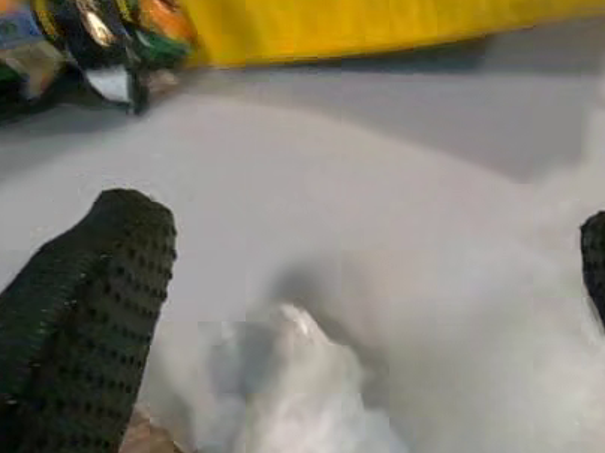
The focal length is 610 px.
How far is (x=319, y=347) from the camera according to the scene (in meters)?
0.156

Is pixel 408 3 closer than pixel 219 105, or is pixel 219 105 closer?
pixel 408 3

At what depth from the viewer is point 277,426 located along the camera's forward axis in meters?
0.143

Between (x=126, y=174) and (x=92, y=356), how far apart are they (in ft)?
0.476

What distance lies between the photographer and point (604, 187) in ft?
0.595

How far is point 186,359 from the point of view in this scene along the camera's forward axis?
0.157 meters

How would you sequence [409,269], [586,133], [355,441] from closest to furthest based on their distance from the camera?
1. [355,441]
2. [409,269]
3. [586,133]

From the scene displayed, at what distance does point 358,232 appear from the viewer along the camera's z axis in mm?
179

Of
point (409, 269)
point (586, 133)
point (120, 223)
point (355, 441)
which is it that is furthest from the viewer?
point (586, 133)

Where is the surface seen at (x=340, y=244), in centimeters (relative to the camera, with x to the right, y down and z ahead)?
(1.1, 0.5, 17.7)

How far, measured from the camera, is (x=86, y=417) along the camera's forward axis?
73 millimetres

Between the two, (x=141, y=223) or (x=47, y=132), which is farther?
(x=47, y=132)

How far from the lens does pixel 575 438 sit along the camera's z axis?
0.134 m

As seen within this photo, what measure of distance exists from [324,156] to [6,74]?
0.116 metres

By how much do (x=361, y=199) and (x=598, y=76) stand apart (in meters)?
0.108

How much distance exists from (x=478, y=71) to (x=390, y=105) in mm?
39

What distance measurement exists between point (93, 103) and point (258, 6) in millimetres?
76

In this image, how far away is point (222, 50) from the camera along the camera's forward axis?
9.08 inches

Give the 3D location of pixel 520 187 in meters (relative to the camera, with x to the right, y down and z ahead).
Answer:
(0.068, -0.012, 0.185)

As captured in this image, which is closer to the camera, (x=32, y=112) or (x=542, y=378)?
(x=542, y=378)

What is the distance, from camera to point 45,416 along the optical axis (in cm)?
6.4

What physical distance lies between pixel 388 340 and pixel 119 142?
0.125 metres

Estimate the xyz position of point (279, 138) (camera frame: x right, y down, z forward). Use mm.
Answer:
(-8, -31, 214)
